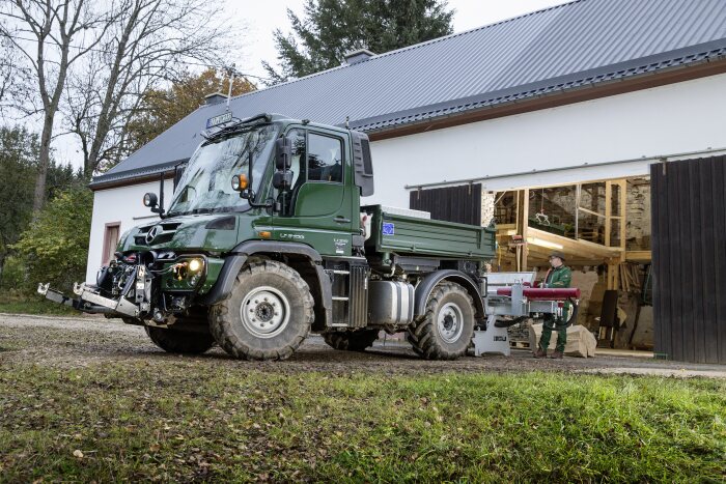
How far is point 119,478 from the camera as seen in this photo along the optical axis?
4.00 meters

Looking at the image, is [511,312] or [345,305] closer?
[345,305]

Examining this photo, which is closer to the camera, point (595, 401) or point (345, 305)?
point (595, 401)

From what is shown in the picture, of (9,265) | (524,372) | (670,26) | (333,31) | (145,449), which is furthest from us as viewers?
(333,31)

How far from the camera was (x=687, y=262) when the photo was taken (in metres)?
11.6

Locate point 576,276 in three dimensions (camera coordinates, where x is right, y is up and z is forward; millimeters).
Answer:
(5270, -846, 18531)

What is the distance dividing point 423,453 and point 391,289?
5102 millimetres

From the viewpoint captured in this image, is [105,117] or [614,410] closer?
[614,410]

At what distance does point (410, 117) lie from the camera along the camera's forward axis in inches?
629

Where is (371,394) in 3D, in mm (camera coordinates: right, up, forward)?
(72, -1250, 6145)

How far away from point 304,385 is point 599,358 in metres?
8.08

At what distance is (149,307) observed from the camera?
8281 mm

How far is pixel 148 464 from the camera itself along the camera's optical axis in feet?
13.7

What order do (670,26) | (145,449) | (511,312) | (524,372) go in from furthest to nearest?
(670,26), (511,312), (524,372), (145,449)

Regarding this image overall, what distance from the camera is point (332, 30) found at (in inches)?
1483

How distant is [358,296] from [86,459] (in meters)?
5.60

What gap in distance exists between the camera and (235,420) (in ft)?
16.5

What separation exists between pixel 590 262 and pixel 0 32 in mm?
24398

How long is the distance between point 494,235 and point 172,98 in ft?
94.7

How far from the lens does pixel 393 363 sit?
9.58 meters

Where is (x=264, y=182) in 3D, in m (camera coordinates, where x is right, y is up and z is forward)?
(-1.15, 0.69, 8.76)

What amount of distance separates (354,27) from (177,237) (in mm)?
30322

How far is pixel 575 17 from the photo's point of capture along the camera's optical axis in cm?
1703
